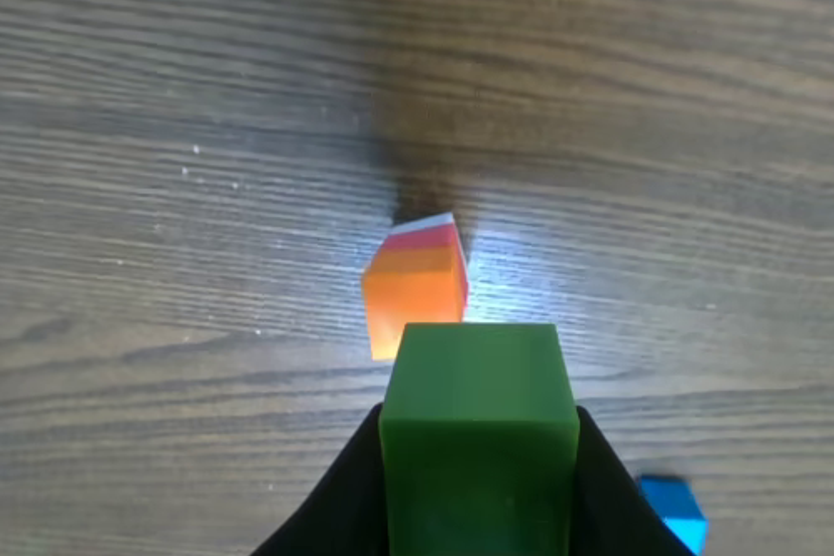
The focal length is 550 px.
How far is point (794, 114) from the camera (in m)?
0.215
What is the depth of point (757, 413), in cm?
25.2
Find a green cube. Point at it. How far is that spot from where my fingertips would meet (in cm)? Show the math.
Where the fingertips would meet: at (477, 436), depth: about 9.9 cm
Green cube: at (480, 414), depth: about 7.3 cm
Ahead = object depth - fingertip depth = 7.3 - 9.9 = -2.6 cm
Right of the fingertips: about 0.0 cm
Down from the fingertips: about -1.1 cm
Straight-line distance = sqrt(ahead^2 + right^2 + down^2) = sqrt((-2.6)^2 + 0.0^2 + (-1.1)^2) = 2.8 cm
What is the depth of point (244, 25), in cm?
20.6
